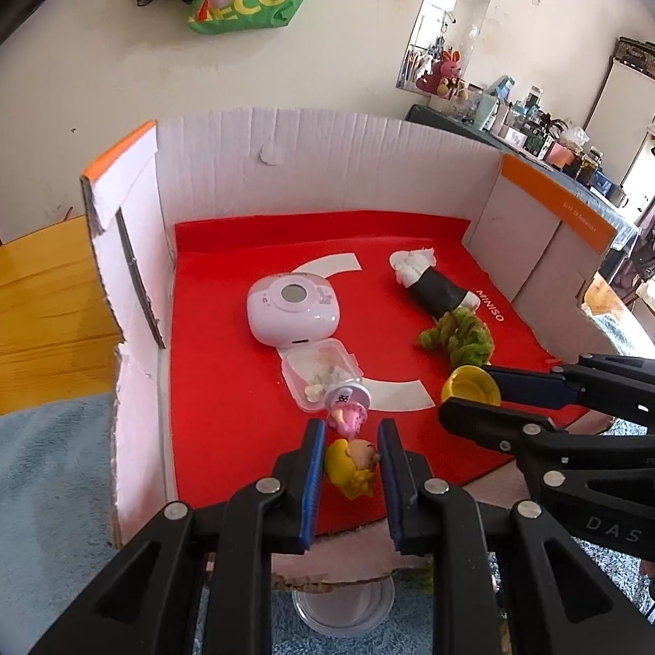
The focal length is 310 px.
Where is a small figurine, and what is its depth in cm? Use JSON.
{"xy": [351, 462], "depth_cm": 10.6}
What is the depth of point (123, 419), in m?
0.086
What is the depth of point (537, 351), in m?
0.207
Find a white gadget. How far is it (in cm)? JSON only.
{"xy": [290, 308], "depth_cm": 15.7}
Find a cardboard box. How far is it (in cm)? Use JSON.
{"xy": [240, 162], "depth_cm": 16.7}
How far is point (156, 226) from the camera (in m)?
0.151
